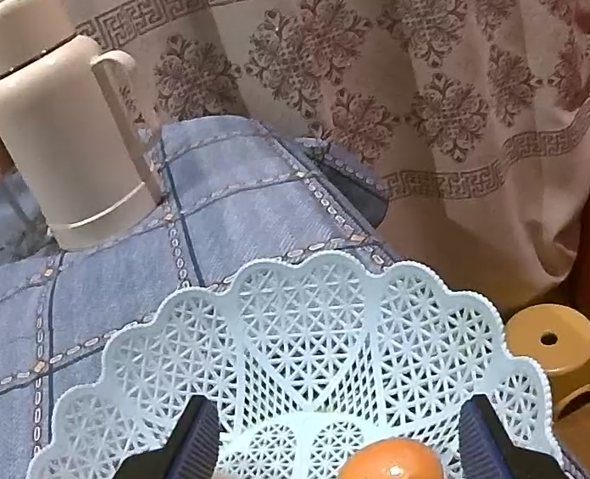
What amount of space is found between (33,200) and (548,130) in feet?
2.603

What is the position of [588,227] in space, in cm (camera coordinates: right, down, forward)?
(62.1, -3.4, 98.3)

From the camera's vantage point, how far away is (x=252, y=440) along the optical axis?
0.244 metres

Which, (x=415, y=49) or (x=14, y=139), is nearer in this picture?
(x=14, y=139)

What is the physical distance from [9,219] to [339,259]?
42.3cm

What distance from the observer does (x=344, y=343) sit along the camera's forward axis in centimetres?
25.4

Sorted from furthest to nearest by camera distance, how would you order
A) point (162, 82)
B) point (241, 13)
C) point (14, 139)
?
point (162, 82) > point (241, 13) > point (14, 139)

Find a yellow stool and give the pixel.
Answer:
(553, 357)

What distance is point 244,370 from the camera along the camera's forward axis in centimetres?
26.3

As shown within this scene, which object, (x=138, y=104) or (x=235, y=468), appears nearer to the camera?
(x=235, y=468)

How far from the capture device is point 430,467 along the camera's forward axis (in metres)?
0.176

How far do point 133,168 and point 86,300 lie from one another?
14.4 centimetres

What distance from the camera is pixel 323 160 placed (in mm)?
635

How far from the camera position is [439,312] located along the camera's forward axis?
0.727ft

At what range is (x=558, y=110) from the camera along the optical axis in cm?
80.5

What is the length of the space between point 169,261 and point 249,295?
5.93 inches

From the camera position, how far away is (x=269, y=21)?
596 mm

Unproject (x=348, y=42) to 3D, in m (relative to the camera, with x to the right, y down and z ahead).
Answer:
(0.074, -0.287, 0.720)
